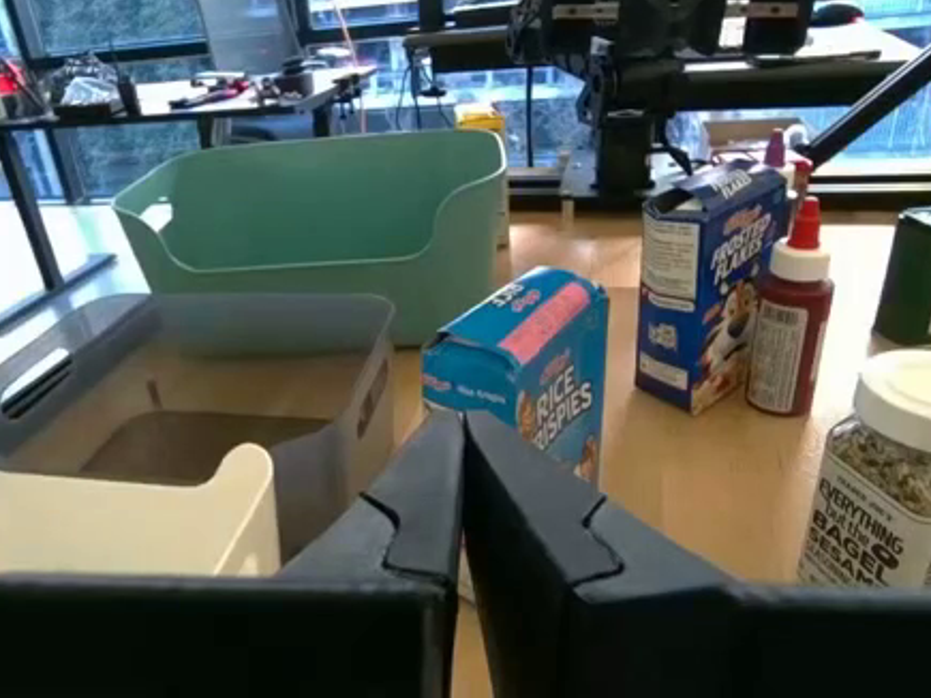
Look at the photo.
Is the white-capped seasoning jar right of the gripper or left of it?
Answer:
The white-capped seasoning jar lies to the gripper's right.
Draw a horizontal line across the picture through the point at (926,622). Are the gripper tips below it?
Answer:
No.
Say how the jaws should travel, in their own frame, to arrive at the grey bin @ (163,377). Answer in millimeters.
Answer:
The fingertips will meet the grey bin @ (163,377) after a gripper-frame move of 160 mm left, 135 mm down and 315 mm forward.
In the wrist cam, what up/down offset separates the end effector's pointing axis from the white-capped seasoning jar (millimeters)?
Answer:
In the tool frame, the up-or-down offset from the tool line to the white-capped seasoning jar is 61 mm down.
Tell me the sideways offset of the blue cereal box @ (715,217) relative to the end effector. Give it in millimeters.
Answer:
Measured sideways from the fingers, the position of the blue cereal box @ (715,217) is 151 mm right.
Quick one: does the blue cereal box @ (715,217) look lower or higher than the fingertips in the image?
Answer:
The blue cereal box @ (715,217) is higher in the image.
